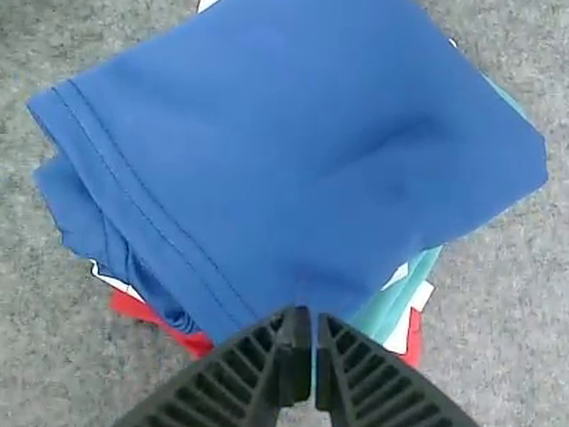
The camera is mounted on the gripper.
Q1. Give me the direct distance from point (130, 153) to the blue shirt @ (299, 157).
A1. roughly 6.4 centimetres

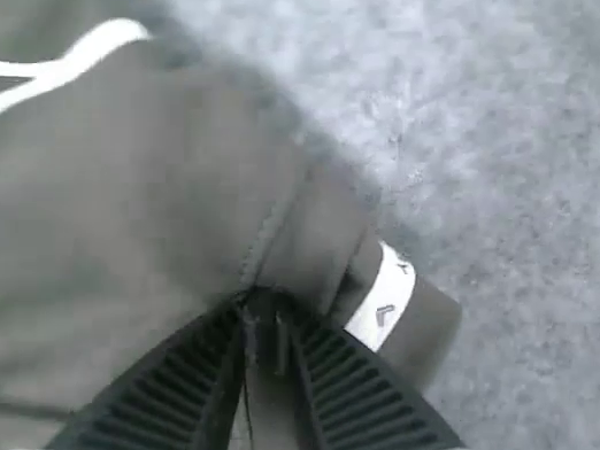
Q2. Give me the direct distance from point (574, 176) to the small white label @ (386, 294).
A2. roughly 6.2 centimetres

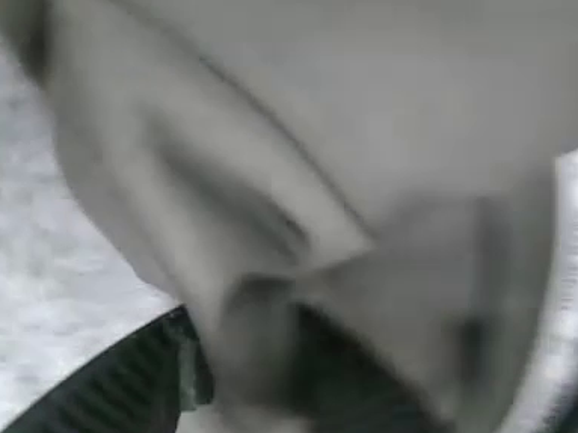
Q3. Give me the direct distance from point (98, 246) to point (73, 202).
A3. roughly 1.3 centimetres

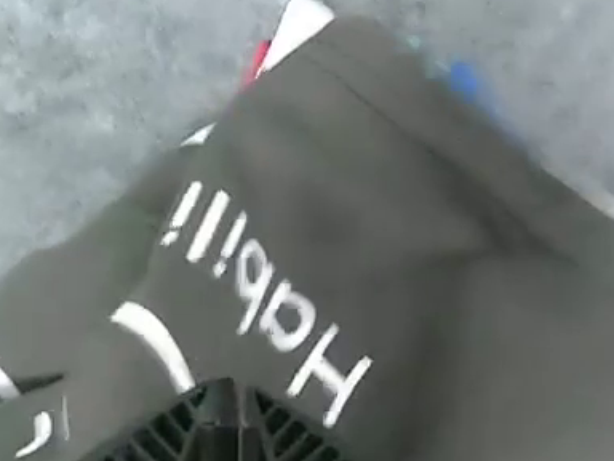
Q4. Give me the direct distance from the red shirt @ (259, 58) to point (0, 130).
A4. roughly 8.1 centimetres

